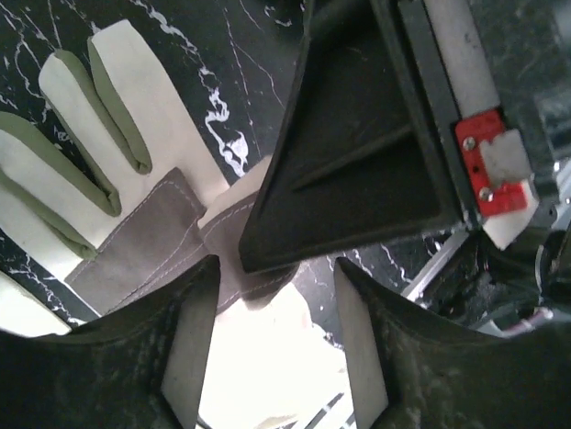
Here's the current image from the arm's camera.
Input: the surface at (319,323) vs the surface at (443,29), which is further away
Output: The surface at (319,323)
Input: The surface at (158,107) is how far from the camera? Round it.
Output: Around 24 centimetres
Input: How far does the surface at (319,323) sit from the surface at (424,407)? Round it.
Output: Around 25 centimetres
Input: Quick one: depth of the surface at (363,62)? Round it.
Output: Around 10 centimetres
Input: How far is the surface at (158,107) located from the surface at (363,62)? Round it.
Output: Around 18 centimetres
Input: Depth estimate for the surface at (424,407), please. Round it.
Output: Around 6 centimetres
